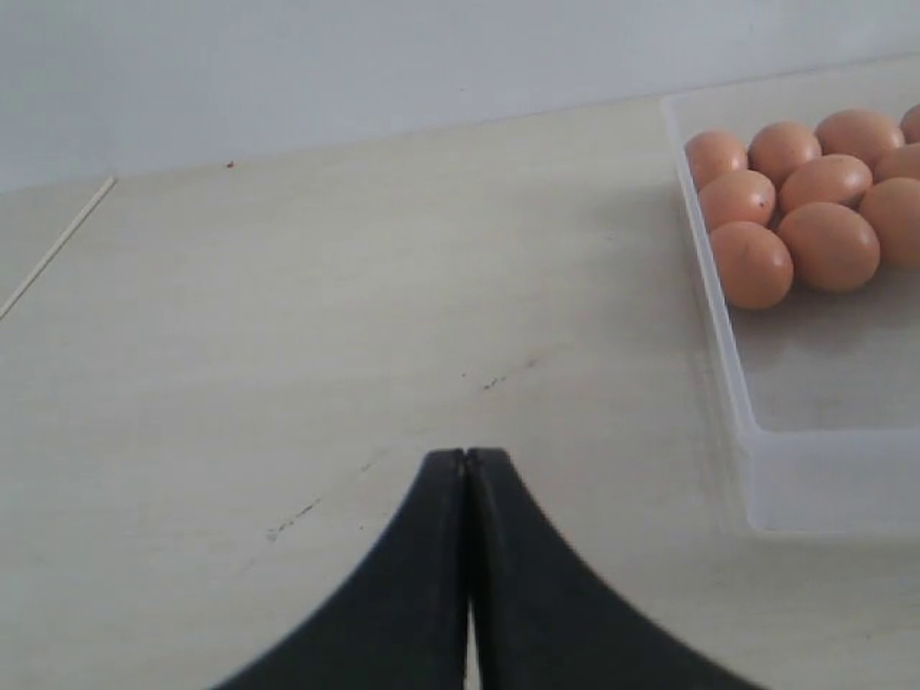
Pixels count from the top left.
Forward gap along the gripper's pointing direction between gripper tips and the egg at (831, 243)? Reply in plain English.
It's 24.3 centimetres.

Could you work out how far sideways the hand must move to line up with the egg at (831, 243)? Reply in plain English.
My estimate is 18.4 centimetres right.

